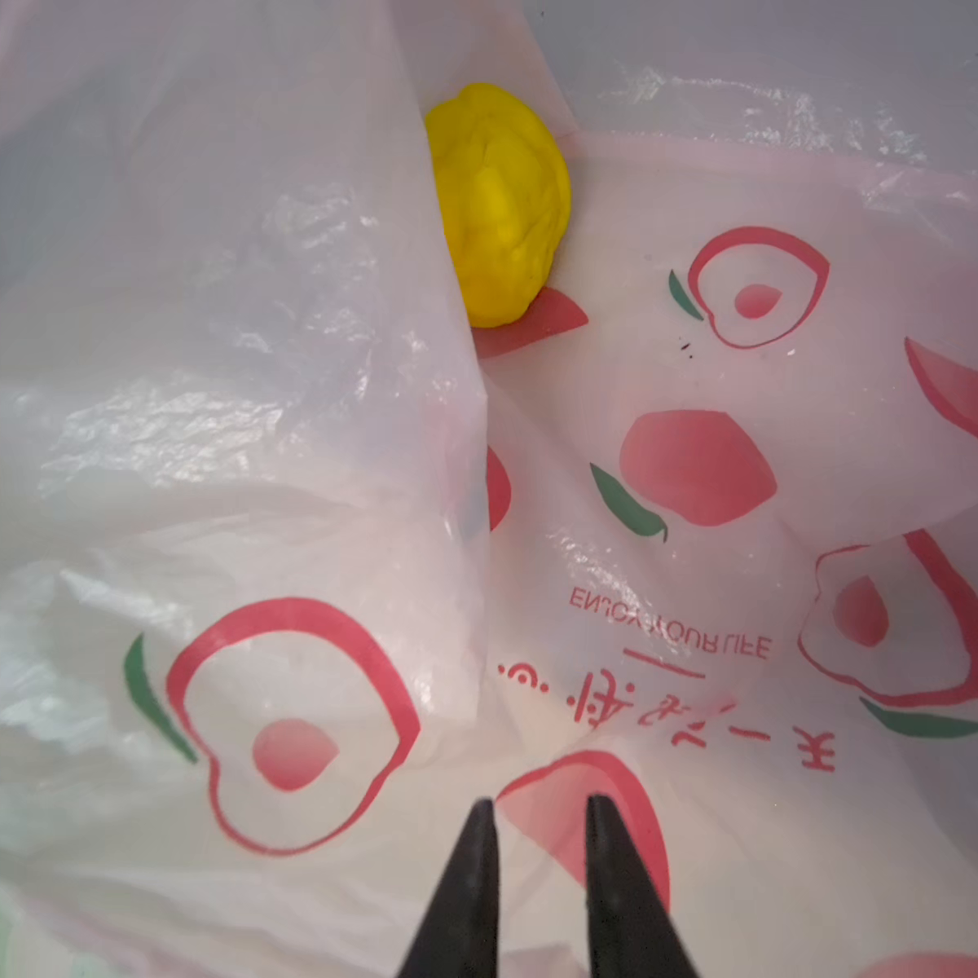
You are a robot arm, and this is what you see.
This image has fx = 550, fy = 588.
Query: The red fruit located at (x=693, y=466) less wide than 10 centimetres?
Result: yes
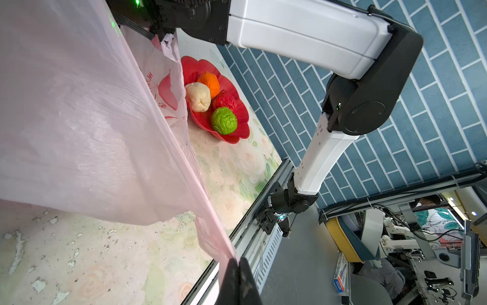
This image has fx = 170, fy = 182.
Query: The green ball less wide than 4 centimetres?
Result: no
